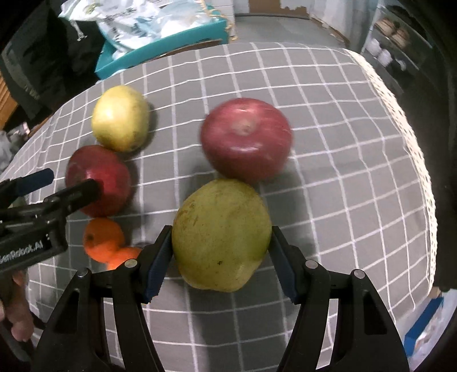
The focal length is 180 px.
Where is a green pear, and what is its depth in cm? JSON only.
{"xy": [221, 233], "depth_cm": 8.9}
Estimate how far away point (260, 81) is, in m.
0.19
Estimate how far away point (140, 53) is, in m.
0.30
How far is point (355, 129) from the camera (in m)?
0.15
